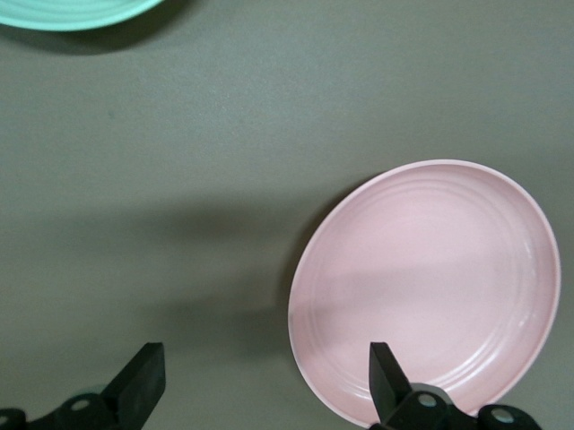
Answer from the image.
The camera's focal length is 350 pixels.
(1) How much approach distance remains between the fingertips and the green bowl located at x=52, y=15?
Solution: Along the gripper's pointing direction, the green bowl located at x=52, y=15 lies ahead of the fingertips by 2.8 cm.
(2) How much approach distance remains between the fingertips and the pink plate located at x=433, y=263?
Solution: Along the gripper's pointing direction, the pink plate located at x=433, y=263 lies ahead of the fingertips by 9.2 cm.
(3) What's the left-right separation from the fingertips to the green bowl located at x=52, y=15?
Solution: The lateral move that lines the hand up with the green bowl located at x=52, y=15 is 11.2 cm to the left.
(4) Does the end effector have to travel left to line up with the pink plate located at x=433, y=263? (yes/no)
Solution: no
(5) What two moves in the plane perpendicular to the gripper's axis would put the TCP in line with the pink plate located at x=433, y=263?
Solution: Aligning the claw with the pink plate located at x=433, y=263 in the gripper's frame takes 11.5 cm to the right and 2.1 cm up.
